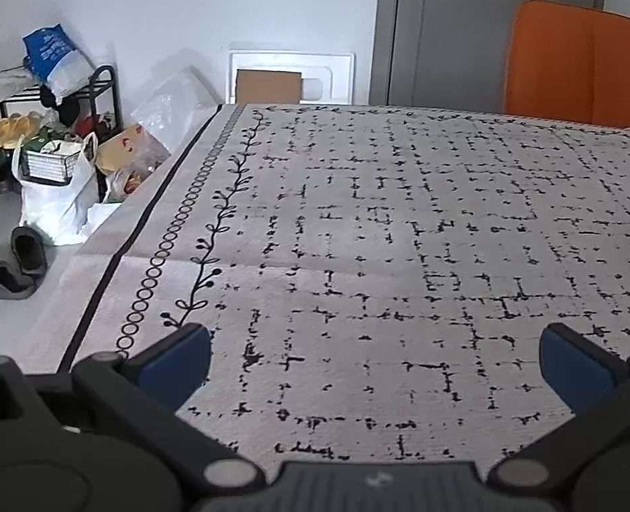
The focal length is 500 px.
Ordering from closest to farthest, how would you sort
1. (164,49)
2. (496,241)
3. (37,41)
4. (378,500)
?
(378,500) → (496,241) → (37,41) → (164,49)

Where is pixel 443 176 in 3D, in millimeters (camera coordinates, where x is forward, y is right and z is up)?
(458, 121, 75)

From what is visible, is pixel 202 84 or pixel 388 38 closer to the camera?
pixel 388 38

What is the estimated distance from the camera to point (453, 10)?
1587 millimetres

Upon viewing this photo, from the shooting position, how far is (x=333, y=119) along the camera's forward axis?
1.907ft

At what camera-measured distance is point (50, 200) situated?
154.6 centimetres

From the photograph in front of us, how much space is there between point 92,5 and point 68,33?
0.522 ft

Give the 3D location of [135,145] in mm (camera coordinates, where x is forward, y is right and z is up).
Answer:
(1688, -655, 379)

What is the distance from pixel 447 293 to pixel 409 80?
159.7cm

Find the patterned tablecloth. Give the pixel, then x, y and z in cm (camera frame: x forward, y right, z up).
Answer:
(383,231), at (37.6, 5.2, 1.9)

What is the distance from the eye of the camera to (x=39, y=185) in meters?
1.53

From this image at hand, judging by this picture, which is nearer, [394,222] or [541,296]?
[541,296]

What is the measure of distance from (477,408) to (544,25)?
0.80 meters

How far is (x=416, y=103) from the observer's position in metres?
1.80

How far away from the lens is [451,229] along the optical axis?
38.2 cm

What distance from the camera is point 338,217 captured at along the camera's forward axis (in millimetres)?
384

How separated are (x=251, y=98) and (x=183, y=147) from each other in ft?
4.35

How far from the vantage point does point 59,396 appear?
3.40 inches
